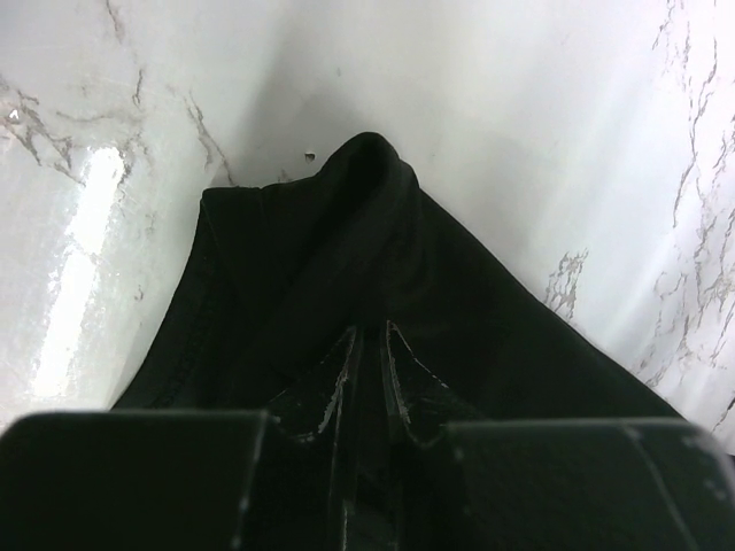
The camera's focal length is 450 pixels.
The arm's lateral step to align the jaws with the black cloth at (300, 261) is 2.1 centimeters to the left.
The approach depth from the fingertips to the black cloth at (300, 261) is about 1.1 centimeters.
